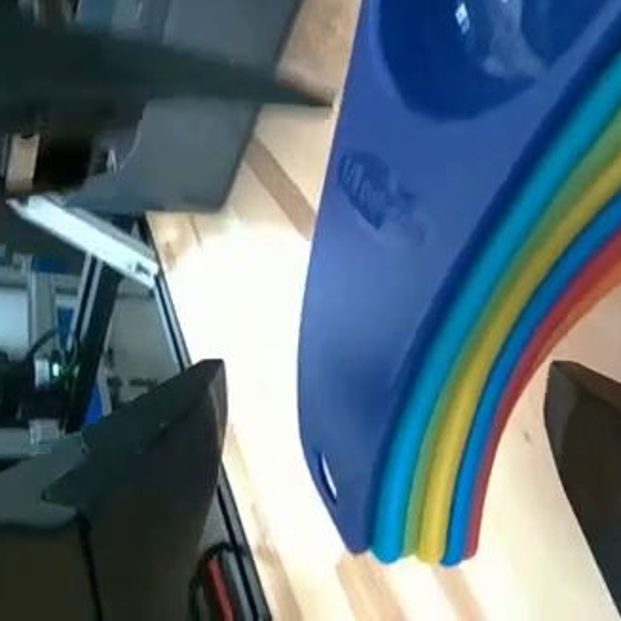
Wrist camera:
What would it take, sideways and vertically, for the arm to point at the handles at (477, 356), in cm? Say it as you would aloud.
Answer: Right: one centimetre, up: two centimetres
